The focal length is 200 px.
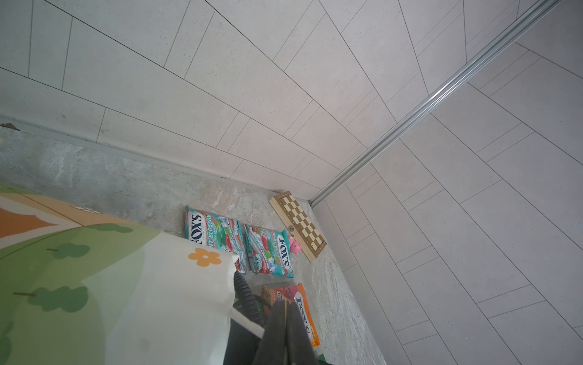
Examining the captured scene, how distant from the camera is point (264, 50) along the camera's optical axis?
1.374ft

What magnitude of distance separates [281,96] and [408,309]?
765 mm

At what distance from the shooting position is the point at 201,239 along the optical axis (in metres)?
0.43

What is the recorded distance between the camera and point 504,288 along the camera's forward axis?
560 mm

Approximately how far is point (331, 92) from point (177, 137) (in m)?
0.42

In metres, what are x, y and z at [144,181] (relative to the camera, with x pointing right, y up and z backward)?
(-0.295, 0.025, -0.435)

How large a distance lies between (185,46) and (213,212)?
330mm

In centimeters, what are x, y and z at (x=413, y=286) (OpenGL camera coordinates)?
(45.1, -29.7, -69.6)

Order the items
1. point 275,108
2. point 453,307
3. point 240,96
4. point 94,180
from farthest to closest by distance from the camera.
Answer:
point 453,307 > point 275,108 > point 240,96 > point 94,180

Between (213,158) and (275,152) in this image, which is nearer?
(213,158)

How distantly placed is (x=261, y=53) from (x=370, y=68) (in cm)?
31.2

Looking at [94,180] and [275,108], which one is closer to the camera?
[94,180]

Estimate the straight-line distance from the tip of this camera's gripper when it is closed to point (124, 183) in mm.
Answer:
446

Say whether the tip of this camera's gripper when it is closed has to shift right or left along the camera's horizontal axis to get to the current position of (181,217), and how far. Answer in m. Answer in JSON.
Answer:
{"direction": "left", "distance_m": 0.221}

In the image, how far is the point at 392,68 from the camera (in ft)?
1.90

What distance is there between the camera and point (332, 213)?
94.1 cm

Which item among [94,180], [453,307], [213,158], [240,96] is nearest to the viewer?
[94,180]

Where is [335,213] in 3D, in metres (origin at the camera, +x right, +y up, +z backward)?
(0.241, -0.083, -0.932)

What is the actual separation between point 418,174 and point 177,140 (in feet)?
2.60

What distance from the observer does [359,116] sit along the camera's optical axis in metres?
0.68

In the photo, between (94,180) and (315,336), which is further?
(315,336)

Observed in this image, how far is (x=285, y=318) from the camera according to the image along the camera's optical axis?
0.248 ft

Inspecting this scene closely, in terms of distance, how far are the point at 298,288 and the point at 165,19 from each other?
592mm

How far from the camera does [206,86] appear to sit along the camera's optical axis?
432 millimetres

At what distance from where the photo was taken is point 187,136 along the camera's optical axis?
0.50 meters

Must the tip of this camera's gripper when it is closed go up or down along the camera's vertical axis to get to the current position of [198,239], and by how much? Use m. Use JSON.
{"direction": "down", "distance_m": 0.038}

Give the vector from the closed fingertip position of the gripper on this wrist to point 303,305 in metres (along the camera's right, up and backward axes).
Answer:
(0.055, -0.217, -0.431)
